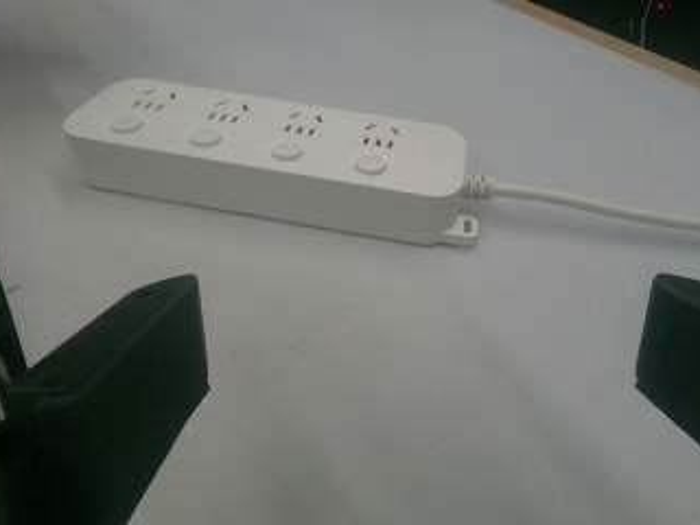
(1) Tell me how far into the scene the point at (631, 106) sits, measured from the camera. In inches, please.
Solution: It's about 14.5 inches away.
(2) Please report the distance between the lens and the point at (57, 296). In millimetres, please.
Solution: The depth is 204 millimetres.
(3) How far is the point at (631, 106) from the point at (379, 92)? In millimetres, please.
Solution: I get 202 millimetres.
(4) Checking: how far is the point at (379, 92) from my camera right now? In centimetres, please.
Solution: Depth: 35.3 centimetres.
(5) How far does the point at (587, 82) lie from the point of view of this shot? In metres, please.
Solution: 0.393 metres or so.
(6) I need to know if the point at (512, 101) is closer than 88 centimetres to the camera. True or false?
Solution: true
